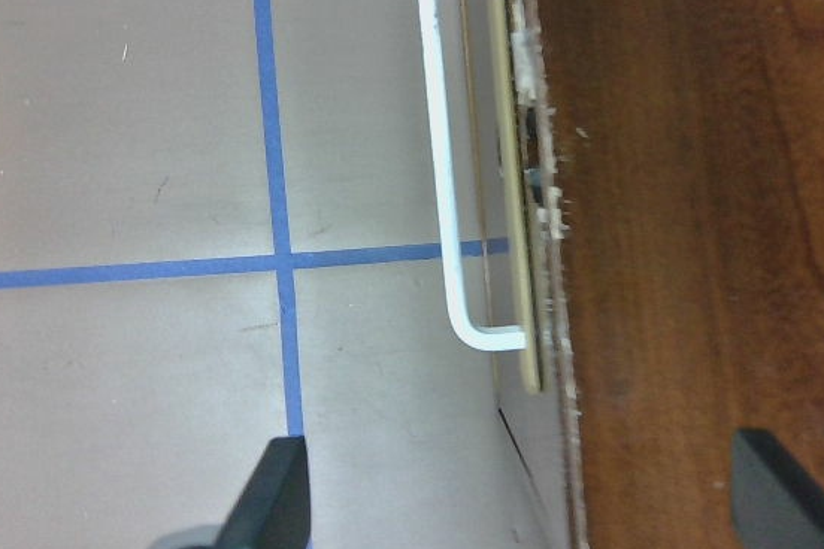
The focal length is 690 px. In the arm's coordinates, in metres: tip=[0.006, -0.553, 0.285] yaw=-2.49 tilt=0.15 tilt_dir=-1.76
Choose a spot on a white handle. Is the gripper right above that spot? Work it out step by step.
White handle: pixel (444, 152)
Going straight down, the gripper lands at: (457, 334)
Offset right in the image ≈ -0.005 m
Offset up in the image ≈ 0.076 m
Image right, in the arm's axes = (cos(yaw), sin(yaw)) = (cos(-2.49), sin(-2.49)) = (-0.795, -0.606)
Image up, in the arm's axes = (-sin(yaw), cos(yaw)) = (0.606, -0.795)
Move = offset right * image right + offset up * image up = -0.005 * (-0.795, -0.606) + 0.076 * (0.606, -0.795) = (0.050, -0.057) m
Goal = tip + move = (0.006, -0.553) + (0.050, -0.057) = (0.056, -0.610) m
Length of the move = sqrt(0.050^2 + (-0.057)^2) = 0.076 m
Lined up (within 0.02 m)? 0.076 >= 0.02, so no
